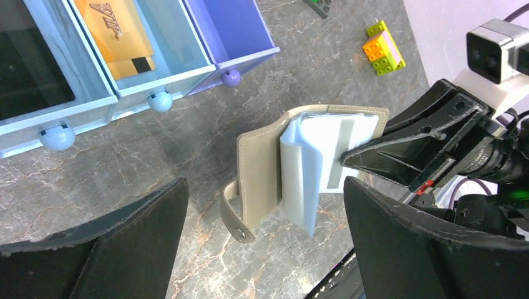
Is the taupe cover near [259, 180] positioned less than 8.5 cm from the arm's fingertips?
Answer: Yes
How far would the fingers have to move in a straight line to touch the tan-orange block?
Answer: Roughly 20.0 cm.
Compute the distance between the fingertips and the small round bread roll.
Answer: I can't see the small round bread roll here.
